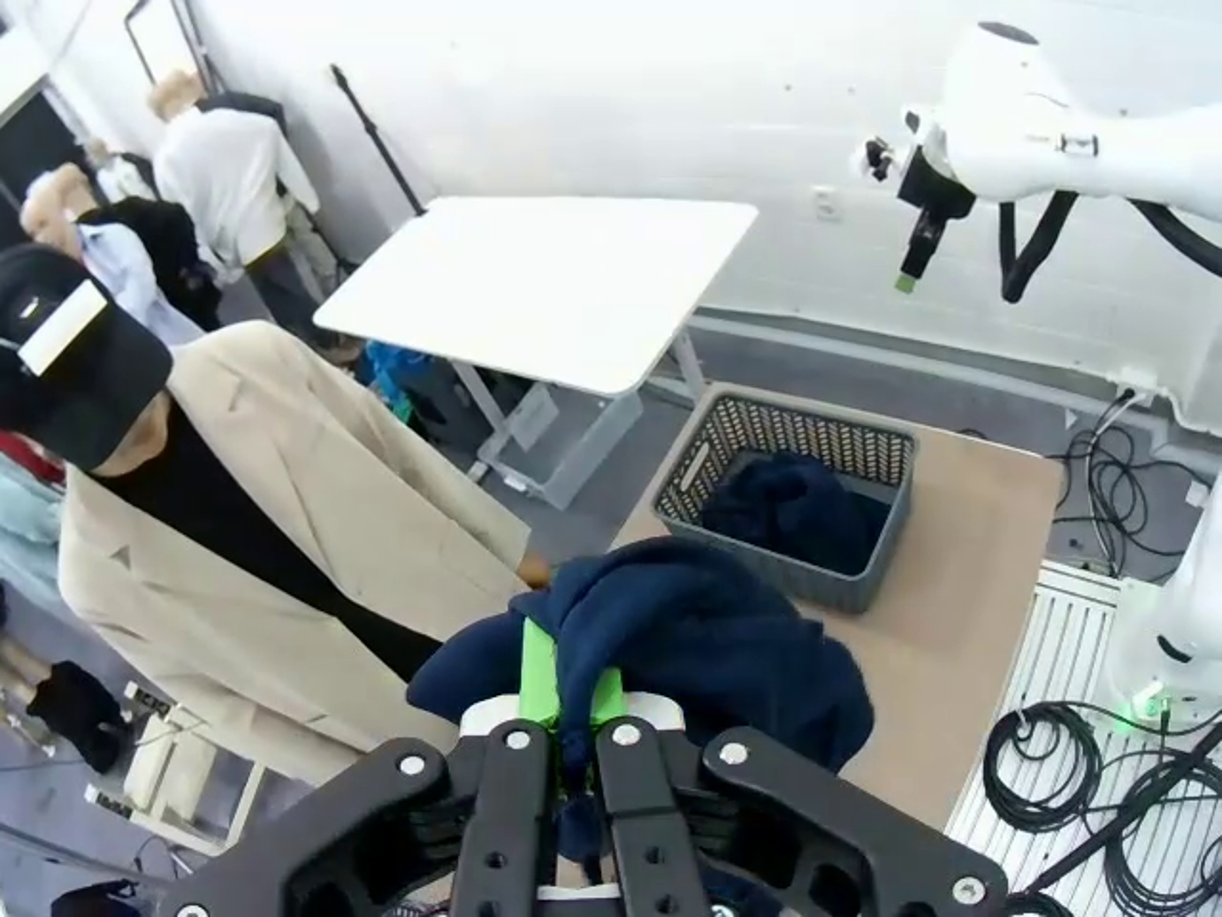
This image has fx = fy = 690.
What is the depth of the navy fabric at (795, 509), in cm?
89.9
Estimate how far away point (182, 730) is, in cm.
176.6
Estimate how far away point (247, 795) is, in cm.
186.6
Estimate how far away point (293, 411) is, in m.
0.779
